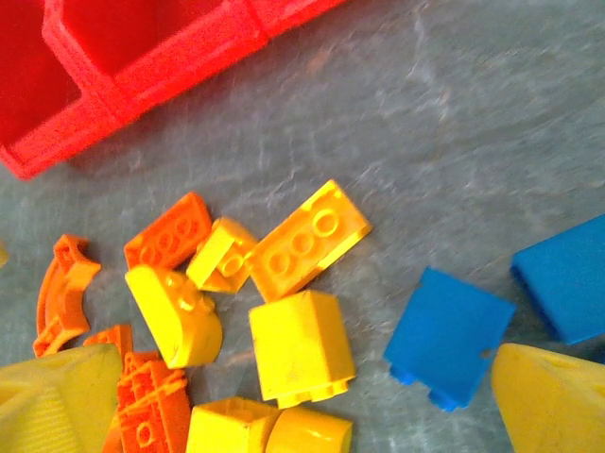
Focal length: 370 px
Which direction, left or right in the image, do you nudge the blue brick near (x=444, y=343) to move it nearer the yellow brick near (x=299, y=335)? Left.
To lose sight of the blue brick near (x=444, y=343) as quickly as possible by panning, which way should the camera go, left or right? Left.
